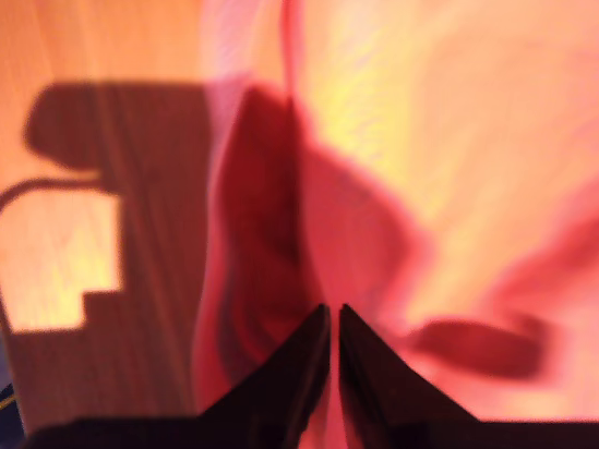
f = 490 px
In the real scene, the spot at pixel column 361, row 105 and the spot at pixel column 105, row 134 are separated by 9cm, point to point.
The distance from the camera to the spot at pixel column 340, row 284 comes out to 19cm.
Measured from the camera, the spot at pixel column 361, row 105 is 19cm away.
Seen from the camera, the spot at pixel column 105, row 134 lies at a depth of 18cm.
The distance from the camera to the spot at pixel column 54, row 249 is 18cm.
